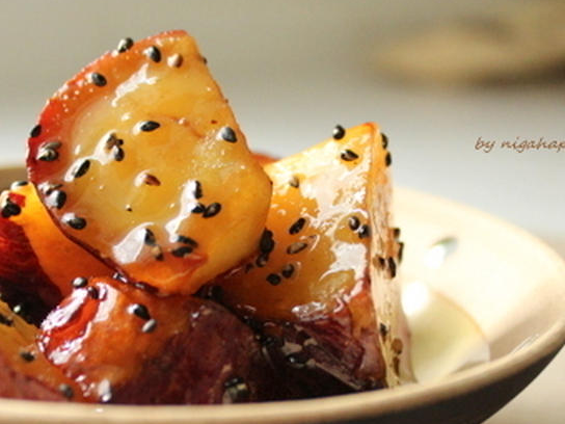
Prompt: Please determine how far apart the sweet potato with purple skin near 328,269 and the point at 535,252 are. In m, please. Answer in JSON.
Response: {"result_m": 0.049}

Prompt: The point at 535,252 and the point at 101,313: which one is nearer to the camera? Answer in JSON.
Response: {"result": "point at 101,313"}

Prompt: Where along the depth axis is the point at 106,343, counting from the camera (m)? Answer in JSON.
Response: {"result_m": 0.210}

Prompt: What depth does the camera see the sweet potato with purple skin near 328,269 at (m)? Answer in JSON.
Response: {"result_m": 0.230}

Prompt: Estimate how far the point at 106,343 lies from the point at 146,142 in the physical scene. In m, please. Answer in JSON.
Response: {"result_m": 0.033}

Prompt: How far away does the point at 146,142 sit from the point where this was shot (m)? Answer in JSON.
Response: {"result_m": 0.223}

